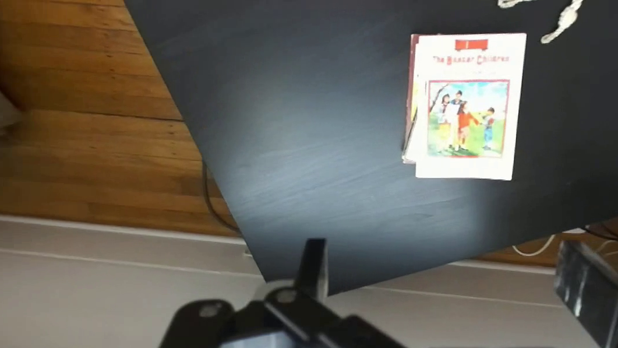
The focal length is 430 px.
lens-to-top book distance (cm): 56.7
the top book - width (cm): 15.2
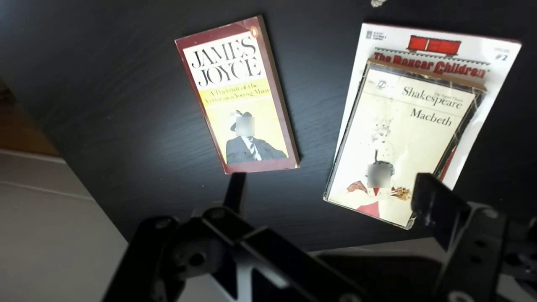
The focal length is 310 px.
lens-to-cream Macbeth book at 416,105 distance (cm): 29.8
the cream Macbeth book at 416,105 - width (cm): 10.8
